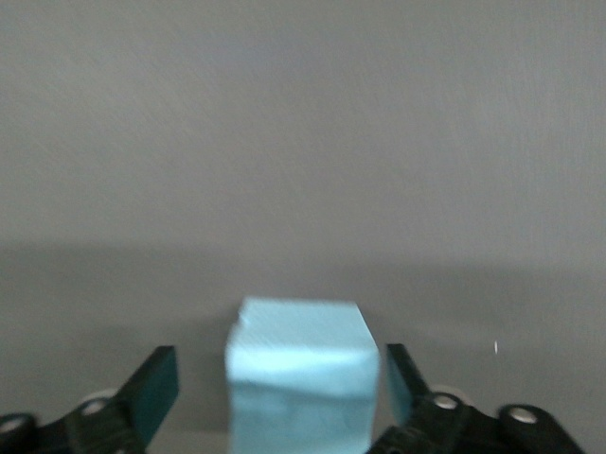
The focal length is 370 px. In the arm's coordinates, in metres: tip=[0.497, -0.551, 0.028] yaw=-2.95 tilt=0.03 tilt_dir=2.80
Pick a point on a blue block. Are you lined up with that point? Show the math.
Blue block: at (301, 374)
Spot straight below the gripper: (282, 369)
Error right in the image ~ 0.008 m
Error up in the image ~ 0.010 m
Image right, in the arm's axes = (cos(yaw), sin(yaw)) = (cos(-2.95), sin(-2.95)) = (-0.982, -0.190)
Image up, in the arm's axes = (-sin(yaw), cos(yaw)) = (0.190, -0.982)
Move = error right * image right + error up * image up = 0.008 * (-0.982, -0.190) + 0.010 * (0.190, -0.982) = (-0.006, -0.011) m
Goal = tip + move = (0.497, -0.551) + (-0.006, -0.011) = (0.491, -0.562) m
Distance to move = sqrt((-0.006)**2 + (-0.011)**2) = 0.013 m
Lined up (within 0.02 m)? 0.013 < 0.02, so yes
